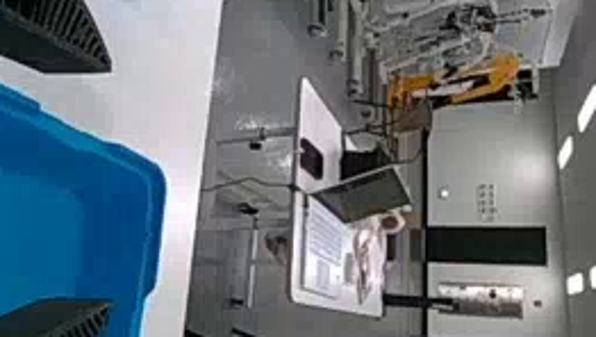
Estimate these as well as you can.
Pixel (187, 26) is it farther from camera than pixel (258, 67)? Answer: No.
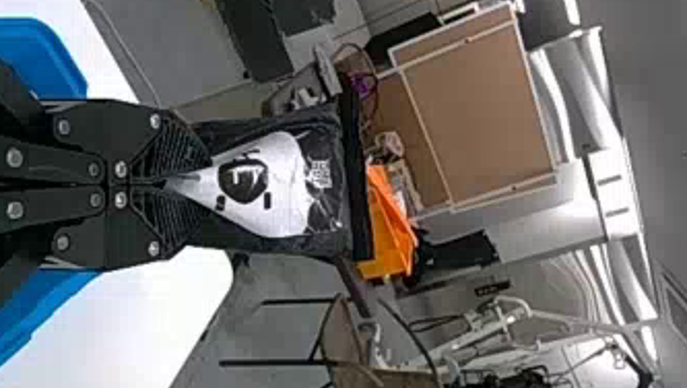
Pixel (161, 283) is it farther from camera than pixel (475, 184)? Answer: No.
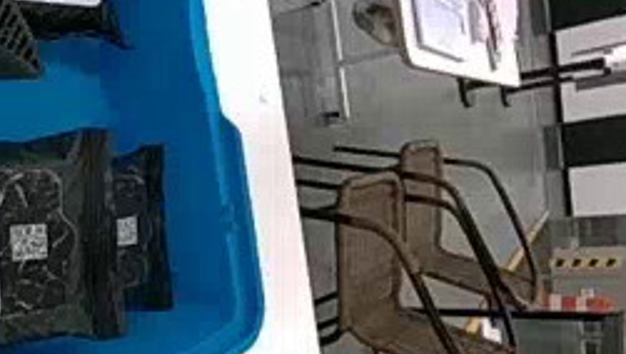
Pixel (123, 48) is it farther from camera than pixel (487, 41)? Answer: No.
